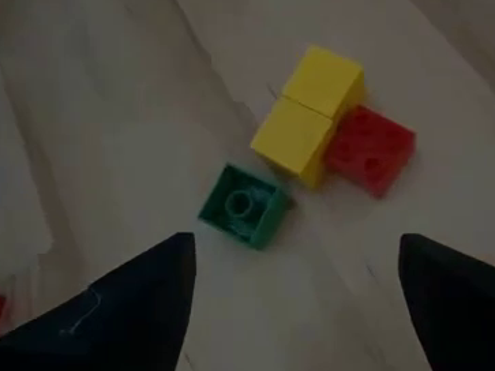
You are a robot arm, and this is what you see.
The small green block near (x=244, y=203) lies roughly 11.1 centimeters from the fingertips.
